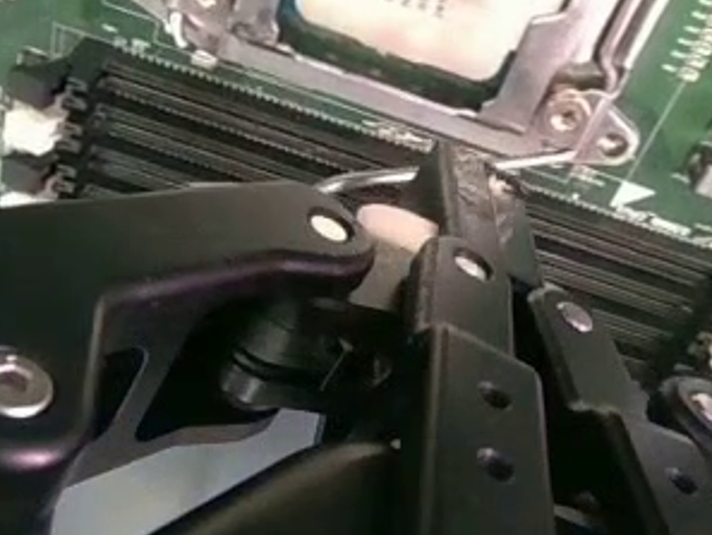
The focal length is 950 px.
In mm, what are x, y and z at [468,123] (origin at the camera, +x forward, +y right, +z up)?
(187, 22, 29)

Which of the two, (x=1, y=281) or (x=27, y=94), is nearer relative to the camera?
(x=1, y=281)

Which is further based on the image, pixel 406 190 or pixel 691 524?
pixel 406 190

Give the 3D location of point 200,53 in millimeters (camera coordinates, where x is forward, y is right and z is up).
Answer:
(184, -30, 41)

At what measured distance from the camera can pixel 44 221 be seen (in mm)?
89

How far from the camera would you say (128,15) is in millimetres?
185

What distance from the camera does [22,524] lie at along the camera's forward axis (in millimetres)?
71

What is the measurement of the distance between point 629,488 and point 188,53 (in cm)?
13.0

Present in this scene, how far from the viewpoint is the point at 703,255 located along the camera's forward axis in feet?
0.650

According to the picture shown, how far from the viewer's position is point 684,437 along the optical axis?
0.336 ft

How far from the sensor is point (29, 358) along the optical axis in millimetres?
74

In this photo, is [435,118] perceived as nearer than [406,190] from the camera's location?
No

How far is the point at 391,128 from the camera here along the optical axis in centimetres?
19.2

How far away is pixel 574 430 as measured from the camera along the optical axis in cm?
10.4

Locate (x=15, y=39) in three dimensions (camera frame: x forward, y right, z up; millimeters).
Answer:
(192, -68, 46)

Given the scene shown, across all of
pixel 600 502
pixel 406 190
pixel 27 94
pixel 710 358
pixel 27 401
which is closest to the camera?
pixel 27 401

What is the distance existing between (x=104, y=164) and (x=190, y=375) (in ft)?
0.348

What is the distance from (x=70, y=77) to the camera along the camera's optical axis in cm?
17.9

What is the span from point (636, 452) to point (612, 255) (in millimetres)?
113

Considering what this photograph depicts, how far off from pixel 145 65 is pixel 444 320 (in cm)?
10.8

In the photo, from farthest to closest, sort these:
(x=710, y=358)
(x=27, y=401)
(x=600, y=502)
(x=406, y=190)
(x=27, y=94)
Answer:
(x=710, y=358)
(x=27, y=94)
(x=406, y=190)
(x=600, y=502)
(x=27, y=401)

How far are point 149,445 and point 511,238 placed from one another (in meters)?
0.060

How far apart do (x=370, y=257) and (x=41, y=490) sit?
5.2cm
